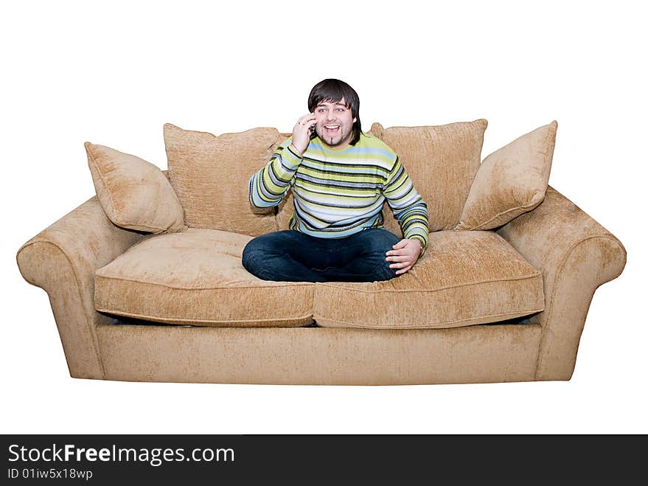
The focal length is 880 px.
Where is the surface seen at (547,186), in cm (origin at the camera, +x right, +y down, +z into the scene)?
(100, -25, 394)

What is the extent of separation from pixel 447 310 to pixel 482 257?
1.11ft

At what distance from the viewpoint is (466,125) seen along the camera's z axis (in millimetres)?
4308

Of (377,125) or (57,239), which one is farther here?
(377,125)

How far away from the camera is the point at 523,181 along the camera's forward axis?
153 inches

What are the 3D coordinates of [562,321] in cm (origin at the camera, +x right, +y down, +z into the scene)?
(99, 33, 363)

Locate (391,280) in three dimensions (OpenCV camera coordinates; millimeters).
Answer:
(281, 156, 3646)

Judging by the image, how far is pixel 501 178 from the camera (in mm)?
3978

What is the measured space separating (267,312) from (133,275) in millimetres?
587

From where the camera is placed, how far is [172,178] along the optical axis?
4305mm

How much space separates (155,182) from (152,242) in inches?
11.2

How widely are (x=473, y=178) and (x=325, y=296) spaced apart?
3.68ft

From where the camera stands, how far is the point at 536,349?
3.67 metres

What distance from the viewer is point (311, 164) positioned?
12.7 feet

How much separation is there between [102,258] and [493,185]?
5.81 feet

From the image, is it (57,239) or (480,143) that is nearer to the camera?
(57,239)

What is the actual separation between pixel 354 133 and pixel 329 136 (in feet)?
0.47

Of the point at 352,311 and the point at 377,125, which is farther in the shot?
the point at 377,125

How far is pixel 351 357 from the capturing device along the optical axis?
11.9ft

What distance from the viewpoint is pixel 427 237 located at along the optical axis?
12.5 feet

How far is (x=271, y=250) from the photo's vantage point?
3.80 metres
